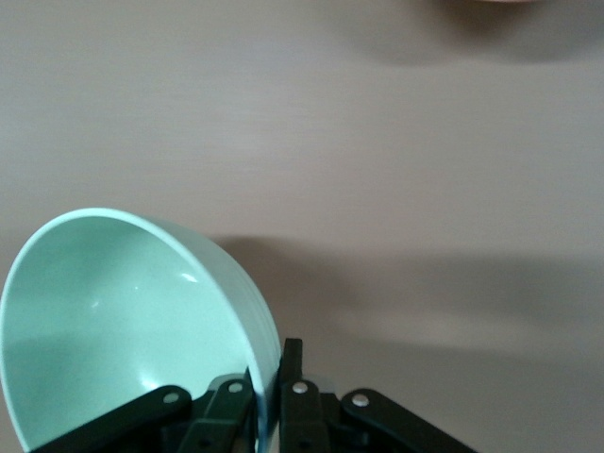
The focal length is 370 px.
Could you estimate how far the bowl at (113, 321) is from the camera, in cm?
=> 19.1
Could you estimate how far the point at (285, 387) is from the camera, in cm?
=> 11.8
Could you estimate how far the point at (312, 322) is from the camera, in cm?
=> 21.0
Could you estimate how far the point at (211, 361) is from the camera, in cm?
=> 18.9
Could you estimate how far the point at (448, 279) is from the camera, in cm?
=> 19.5
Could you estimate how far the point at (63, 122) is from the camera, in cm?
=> 22.7
